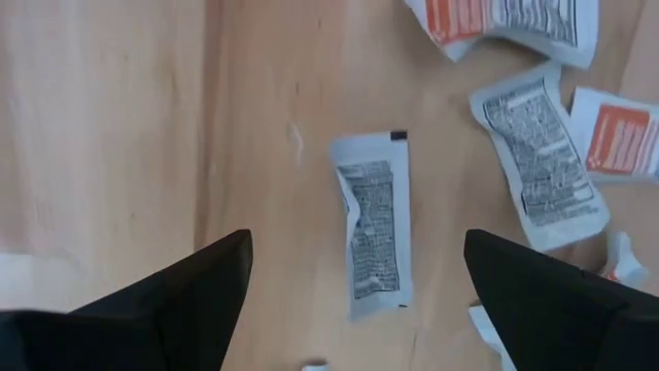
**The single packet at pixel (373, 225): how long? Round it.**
0.07 m

